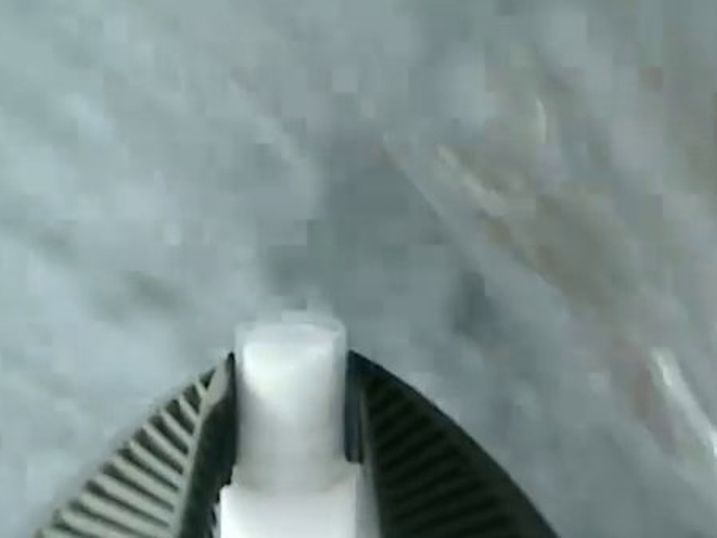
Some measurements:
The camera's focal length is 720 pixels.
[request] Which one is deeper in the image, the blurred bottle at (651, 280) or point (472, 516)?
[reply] blurred bottle at (651, 280)
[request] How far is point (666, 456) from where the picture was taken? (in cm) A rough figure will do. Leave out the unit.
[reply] 14
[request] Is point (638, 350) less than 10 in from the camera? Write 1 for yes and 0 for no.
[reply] 1
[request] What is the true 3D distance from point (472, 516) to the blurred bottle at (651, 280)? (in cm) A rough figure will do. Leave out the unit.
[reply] 7
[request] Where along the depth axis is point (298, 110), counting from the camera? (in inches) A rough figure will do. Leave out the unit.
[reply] 5
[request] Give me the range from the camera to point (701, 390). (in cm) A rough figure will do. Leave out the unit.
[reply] 14
